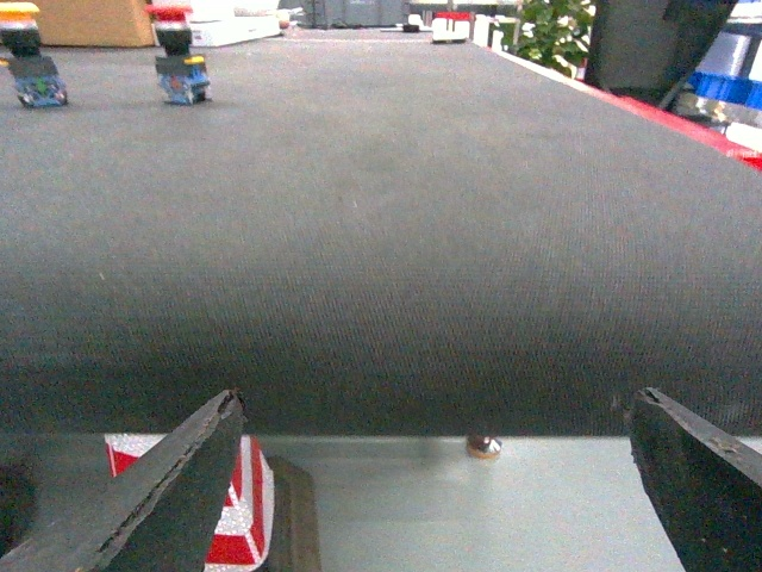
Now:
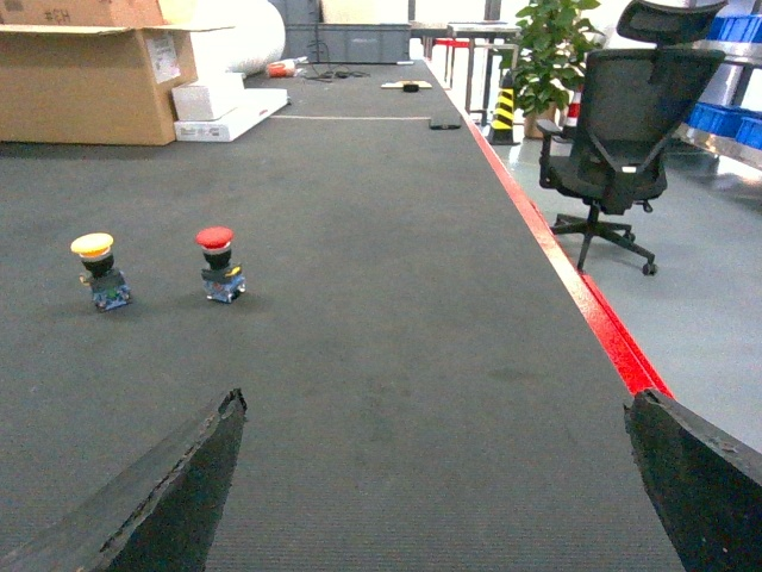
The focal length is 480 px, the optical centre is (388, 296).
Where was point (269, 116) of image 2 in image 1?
[259, 37]
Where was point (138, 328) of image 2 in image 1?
[71, 114]
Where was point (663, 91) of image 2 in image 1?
[678, 27]
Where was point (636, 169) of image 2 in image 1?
hidden
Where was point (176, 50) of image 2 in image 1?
out of view
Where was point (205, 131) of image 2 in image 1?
hidden
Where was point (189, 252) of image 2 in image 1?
[151, 85]
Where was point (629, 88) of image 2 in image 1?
[642, 25]
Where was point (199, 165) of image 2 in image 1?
hidden
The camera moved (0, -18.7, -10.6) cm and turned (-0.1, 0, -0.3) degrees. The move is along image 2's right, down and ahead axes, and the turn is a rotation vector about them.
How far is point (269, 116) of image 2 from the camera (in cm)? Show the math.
In image 1: (259, 37)
Lens distortion: small
Corrected for the turn = (259, 37) rotated by (0.1, 0, 0.3) degrees = (260, 35)
Parallax in y = 35 − 116 = -81 px
Pixels from centre = 35 − 296 = -261 px
Depth = (focal length × move down − pixels from centre × move ahead) / parallax = (480 × (-18.7) − (-261) × (-10.6)) / (-81) = (-8976 − 2766.6) / (-81) = -11742.6 / (-81) = 145.0 cm
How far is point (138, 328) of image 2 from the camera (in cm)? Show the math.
In image 1: (71, 114)
Lens distortion: small
Corrected for the turn = (71, 114) rotated by (0.1, 0, 0.3) degrees = (72, 111)
Parallax in y = 111 − 328 = -217 px
Pixels from centre = 111 − 296 = -185 px
Depth = (focal length × move down − pixels from centre × move ahead) / parallax = (480 × (-18.7) − (-185) × (-10.6)) / (-217) = (-8976 − 1961) / (-217) = -10937 / (-217) = 50.4 cm
